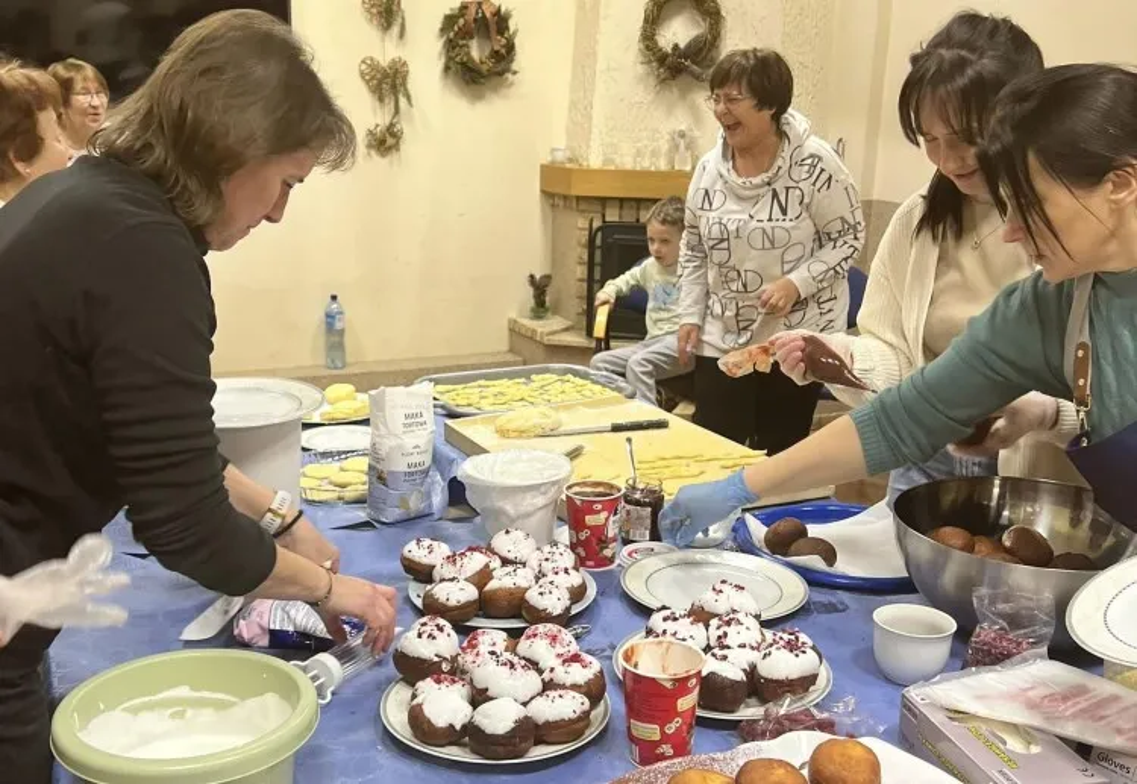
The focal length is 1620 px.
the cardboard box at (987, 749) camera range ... 145 centimeters
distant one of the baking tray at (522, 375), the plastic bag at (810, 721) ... the baking tray
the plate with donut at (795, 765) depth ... 143 centimeters
